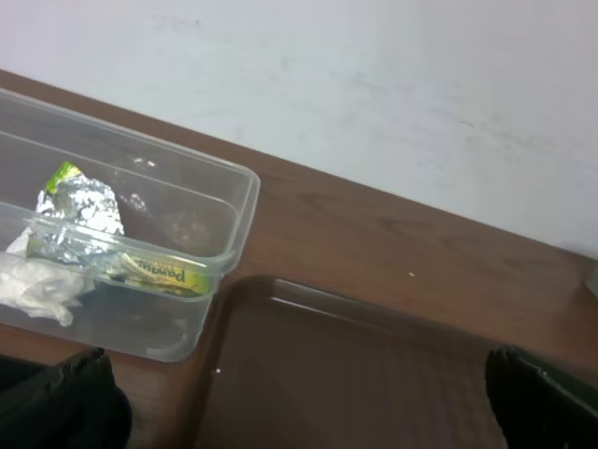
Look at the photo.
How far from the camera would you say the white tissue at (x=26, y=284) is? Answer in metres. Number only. 0.251
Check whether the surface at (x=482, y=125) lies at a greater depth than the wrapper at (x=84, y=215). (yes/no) Yes.
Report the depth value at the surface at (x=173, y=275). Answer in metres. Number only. 0.221
